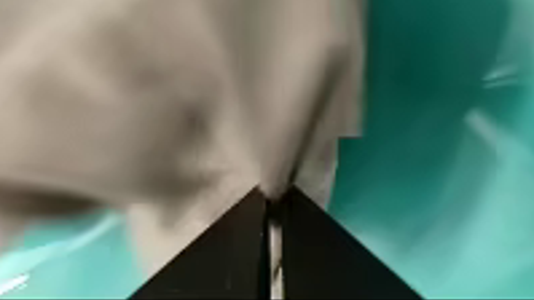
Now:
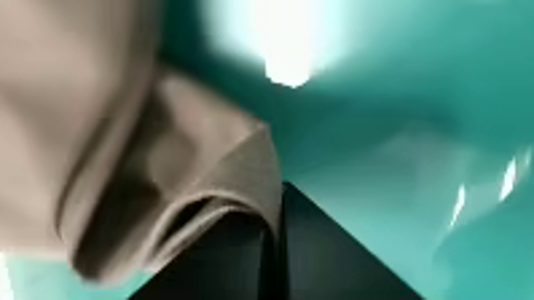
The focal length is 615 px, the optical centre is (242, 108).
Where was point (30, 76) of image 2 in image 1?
out of view
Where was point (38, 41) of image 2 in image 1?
out of view
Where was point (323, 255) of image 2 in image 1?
on the gripper
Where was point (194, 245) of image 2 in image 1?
on the gripper
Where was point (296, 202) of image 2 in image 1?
on the gripper
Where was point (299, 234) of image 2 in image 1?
on the gripper
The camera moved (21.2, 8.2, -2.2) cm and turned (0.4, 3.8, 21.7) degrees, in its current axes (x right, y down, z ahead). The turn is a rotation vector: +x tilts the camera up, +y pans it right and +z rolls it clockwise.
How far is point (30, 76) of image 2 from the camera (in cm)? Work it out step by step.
Same point in image 1: out of view, so can't triangulate
Depth ≈ 17.8 cm
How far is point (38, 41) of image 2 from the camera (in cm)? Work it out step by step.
Same point in image 1: out of view, so can't triangulate
Depth ≈ 17.1 cm
